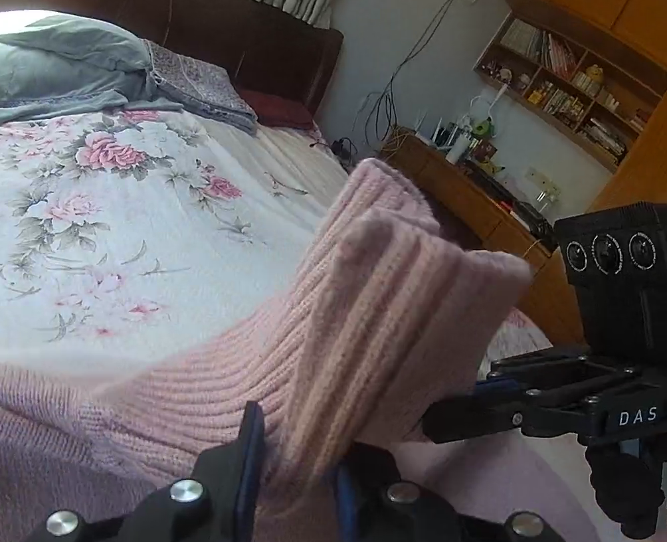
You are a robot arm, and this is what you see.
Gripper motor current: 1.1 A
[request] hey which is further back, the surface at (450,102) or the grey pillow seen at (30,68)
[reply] the surface at (450,102)
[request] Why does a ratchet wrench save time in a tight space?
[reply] It turns the fastener in one direction and swings back freely, so it needn't be lifted off and reset each time.
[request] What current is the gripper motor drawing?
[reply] The gripper motor is drawing 1.1 A.
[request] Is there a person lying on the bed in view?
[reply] No, nobody is visible there.
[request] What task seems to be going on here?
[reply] Grippers seem to be handling a pink knitted garment on a bed, perhaps to fold or arrange it.
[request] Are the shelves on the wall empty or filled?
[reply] Filled with various items
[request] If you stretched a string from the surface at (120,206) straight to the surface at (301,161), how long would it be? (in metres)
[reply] 0.76m
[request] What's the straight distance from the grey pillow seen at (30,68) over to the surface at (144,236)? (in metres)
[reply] 0.61m
